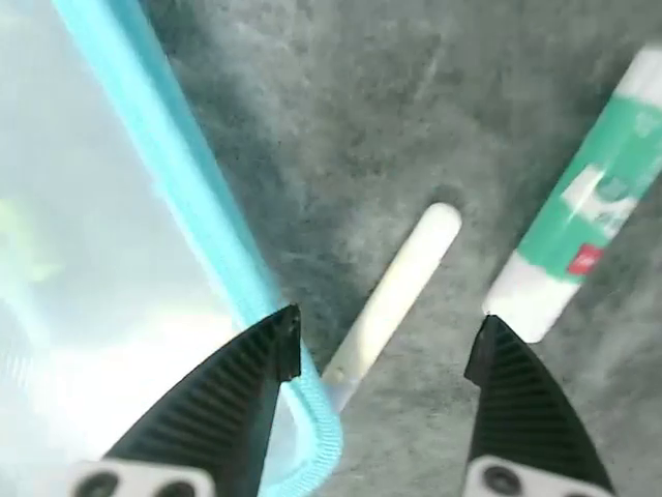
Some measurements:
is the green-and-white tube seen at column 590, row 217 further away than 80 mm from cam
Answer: Yep.
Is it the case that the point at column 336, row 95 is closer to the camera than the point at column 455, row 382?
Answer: Yep.
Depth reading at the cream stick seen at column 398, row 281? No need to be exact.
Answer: Around 147 mm.
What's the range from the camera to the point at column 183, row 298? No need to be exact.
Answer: Around 156 mm.
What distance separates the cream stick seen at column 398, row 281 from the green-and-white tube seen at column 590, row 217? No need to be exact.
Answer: Around 56 mm.
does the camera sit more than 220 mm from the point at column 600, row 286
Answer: Nope.
